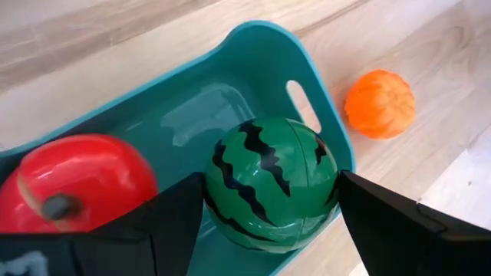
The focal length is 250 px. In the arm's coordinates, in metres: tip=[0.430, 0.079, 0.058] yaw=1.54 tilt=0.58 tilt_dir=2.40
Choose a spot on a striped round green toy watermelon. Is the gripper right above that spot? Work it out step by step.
Striped round green toy watermelon: pixel (271, 169)
Where the gripper would land: (270, 181)
Offset right in the image ≈ -0.010 m
Offset up in the image ≈ 0.007 m
Image right, in the arm's axes = (cos(yaw), sin(yaw)) = (cos(1.54), sin(1.54)) = (0.031, 1.000)
Image up, in the arm's axes = (-sin(yaw), cos(yaw)) = (-1.000, 0.031)
Move = offset right · image right + offset up · image up = -0.010 · (0.031, 1.000) + 0.007 · (-1.000, 0.031) = (-0.007, -0.010) m
New position = tip + move = (0.430, 0.079) + (-0.007, -0.010) = (0.423, 0.069) m
Distance to move = √((-0.007)² + (-0.010)²) = 0.012 m
Lined up (within 0.02 m)? 0.012 < 0.02, so yes
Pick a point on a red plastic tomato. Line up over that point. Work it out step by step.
Red plastic tomato: pixel (82, 180)
Where the gripper would land: (270, 181)
Offset right in the image ≈ -0.071 m
Offset up in the image ≈ 0.003 m
Image right, in the arm's axes = (cos(yaw), sin(yaw)) = (cos(1.54), sin(1.54)) = (0.031, 1.000)
Image up, in the arm's axes = (-sin(yaw), cos(yaw)) = (-1.000, 0.031)
Move = offset right · image right + offset up · image up = -0.071 · (0.031, 1.000) + 0.003 · (-1.000, 0.031) = (-0.005, -0.071) m
New position = tip + move = (0.430, 0.079) + (-0.005, -0.071) = (0.425, 0.008) m
Distance to move = √((-0.005)² + (-0.071)²) = 0.071 m
Lined up to begin with (within 0.02 m)? 0.071 ≥ 0.02, so no
